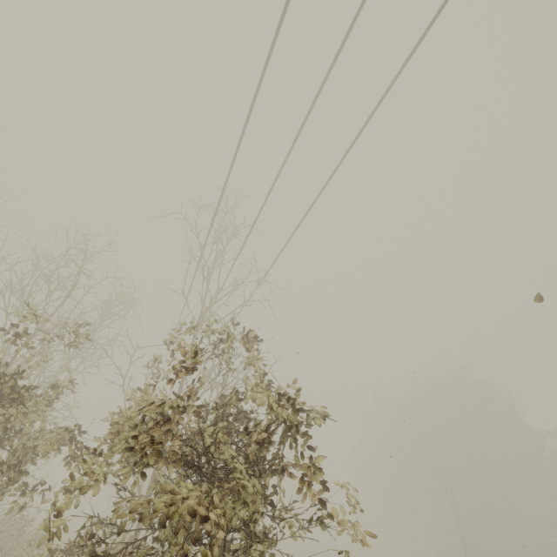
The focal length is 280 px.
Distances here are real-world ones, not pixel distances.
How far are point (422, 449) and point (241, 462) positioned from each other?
24.7 m

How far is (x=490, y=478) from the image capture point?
23.0 m

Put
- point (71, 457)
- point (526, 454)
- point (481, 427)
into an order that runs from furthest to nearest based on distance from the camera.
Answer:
1. point (526, 454)
2. point (481, 427)
3. point (71, 457)

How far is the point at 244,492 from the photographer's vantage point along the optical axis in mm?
2510

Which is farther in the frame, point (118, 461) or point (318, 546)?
point (318, 546)

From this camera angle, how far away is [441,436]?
3053cm

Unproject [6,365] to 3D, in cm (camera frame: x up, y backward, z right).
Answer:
(-127, -409, -399)

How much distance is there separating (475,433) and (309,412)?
3203 cm

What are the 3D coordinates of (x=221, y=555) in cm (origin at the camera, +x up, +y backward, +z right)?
(-270, -271, -55)

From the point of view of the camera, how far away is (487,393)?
24969 mm

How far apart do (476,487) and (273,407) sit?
29410 millimetres

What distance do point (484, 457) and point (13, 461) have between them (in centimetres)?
2749

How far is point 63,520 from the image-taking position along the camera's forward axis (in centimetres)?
287

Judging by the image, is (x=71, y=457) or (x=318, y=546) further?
(x=318, y=546)

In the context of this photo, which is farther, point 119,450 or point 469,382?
point 469,382

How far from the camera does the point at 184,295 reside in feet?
34.3

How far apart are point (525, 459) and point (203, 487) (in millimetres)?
31779

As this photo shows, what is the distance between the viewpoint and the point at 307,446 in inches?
111

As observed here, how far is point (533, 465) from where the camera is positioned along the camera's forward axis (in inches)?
869

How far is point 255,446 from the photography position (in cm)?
315

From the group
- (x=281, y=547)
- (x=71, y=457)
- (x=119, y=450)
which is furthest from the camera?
(x=281, y=547)
